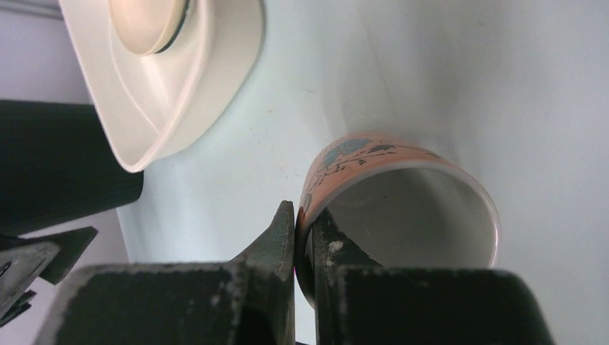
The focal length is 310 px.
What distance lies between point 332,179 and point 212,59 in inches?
6.84

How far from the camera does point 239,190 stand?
0.36 metres

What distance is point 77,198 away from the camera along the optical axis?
1.508 feet

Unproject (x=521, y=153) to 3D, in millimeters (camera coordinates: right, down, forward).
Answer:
(121, -12, 173)

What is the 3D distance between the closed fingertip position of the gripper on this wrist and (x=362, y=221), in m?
0.05

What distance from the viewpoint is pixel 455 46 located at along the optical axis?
18.6cm

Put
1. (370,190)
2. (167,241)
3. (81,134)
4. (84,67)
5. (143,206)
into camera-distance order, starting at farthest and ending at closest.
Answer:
1. (143,206)
2. (167,241)
3. (81,134)
4. (84,67)
5. (370,190)

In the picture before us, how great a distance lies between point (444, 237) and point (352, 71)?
0.14 metres

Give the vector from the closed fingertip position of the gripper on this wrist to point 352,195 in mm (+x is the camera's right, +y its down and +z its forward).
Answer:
(28, -4, 37)

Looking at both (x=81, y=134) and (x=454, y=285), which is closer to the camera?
(x=454, y=285)

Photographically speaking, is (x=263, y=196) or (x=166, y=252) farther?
(x=166, y=252)

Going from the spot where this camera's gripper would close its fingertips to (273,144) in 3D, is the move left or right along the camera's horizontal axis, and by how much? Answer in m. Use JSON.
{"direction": "left", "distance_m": 0.032}

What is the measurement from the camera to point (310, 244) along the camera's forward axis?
93mm

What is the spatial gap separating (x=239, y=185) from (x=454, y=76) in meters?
0.25

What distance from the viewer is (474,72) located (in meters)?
0.18

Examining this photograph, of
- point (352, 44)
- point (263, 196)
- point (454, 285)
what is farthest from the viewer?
point (263, 196)

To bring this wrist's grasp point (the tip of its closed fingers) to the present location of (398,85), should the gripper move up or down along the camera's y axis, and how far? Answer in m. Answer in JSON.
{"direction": "up", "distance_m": 0.078}

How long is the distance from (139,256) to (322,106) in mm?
562

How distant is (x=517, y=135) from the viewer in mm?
173

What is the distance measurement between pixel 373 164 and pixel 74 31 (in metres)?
0.50

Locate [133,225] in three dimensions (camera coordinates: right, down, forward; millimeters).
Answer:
(-354, 104, 624)

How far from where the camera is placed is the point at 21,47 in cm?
67.3

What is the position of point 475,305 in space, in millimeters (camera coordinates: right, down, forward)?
(17, 14, 32)

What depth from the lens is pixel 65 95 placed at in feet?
2.34

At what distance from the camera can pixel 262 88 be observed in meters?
0.30

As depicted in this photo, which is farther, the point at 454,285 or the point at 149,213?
the point at 149,213

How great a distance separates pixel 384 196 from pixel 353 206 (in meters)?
0.02
